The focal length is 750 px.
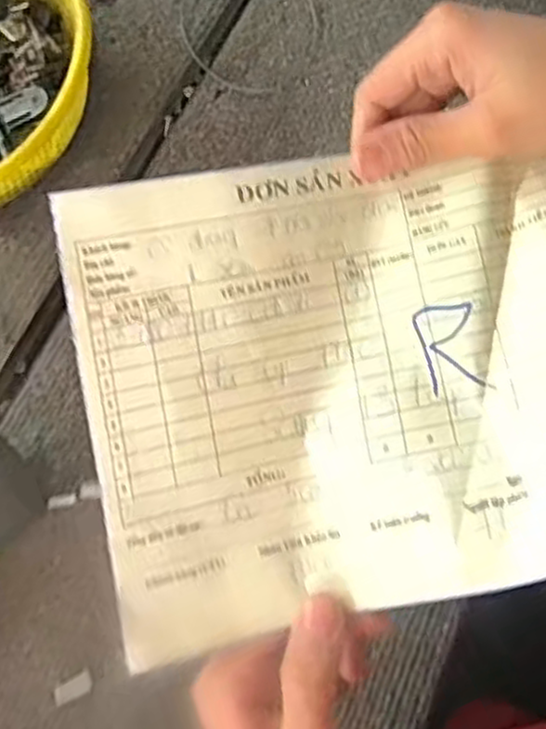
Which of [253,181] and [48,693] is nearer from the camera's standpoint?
[253,181]

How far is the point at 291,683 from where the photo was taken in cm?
26.2

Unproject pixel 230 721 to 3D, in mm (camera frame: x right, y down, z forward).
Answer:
(-12, 114, 277)

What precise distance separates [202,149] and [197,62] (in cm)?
6.1

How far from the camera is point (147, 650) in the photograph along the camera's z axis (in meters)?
0.275

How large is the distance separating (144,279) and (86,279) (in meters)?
0.019

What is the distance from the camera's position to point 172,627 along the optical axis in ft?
0.908

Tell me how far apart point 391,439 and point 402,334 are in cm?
3.8

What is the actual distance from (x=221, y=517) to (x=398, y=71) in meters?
0.173

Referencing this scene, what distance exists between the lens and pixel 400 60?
0.837 ft

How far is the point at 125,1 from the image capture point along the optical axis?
460 mm

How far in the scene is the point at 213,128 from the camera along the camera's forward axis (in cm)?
44.3

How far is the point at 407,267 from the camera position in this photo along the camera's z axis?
0.278 metres

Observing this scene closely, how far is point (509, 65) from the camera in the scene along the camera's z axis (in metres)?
0.239

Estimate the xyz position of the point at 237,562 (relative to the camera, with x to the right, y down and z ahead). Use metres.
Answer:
(-0.011, 0.066, 0.281)

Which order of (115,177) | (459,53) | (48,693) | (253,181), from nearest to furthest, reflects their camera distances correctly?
1. (459,53)
2. (253,181)
3. (48,693)
4. (115,177)

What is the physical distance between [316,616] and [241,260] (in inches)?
4.87

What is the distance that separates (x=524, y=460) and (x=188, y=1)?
1.195ft

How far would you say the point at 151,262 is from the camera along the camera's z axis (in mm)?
269

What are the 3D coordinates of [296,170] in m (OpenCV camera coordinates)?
(0.009, -0.074, 0.273)

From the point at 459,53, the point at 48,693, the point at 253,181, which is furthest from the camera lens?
the point at 48,693

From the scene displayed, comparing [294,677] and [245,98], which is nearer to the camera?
[294,677]

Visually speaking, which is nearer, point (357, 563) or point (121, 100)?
point (357, 563)
